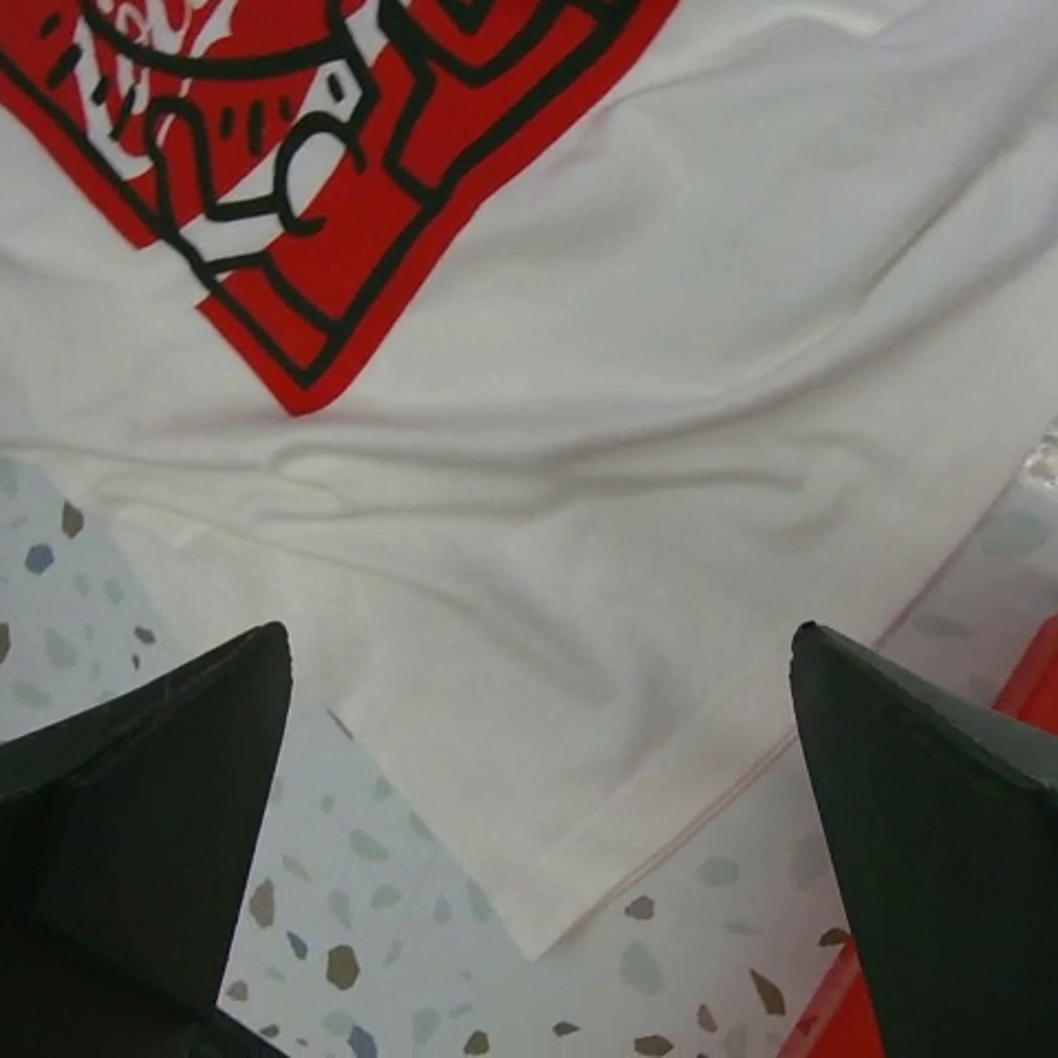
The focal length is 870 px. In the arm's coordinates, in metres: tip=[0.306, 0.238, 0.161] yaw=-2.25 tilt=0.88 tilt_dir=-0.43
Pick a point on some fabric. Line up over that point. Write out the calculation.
Fabric: pixel (721, 351)
Spot straight below the gripper: (666, 582)
Error right in the picture ~ 0.018 m
Error up in the picture ~ 0.076 m
Picture right, in the arm's axes = (cos(yaw), sin(yaw)) = (cos(-2.25), sin(-2.25)) = (-0.628, -0.778)
Picture up, in the arm's axes = (-sin(yaw), cos(yaw)) = (0.778, -0.628)
Move = error right * picture right + error up * picture up = 0.018 * (-0.628, -0.778) + 0.076 * (0.778, -0.628) = (0.048, -0.062) m
New position = tip + move = (0.306, 0.238) + (0.048, -0.062) = (0.354, 0.176) m
Length of the move = sqrt(0.048**2 + (-0.062)**2) = 0.078 m
Lined up to begin with (within 0.02 m)? 0.078 >= 0.02, so no
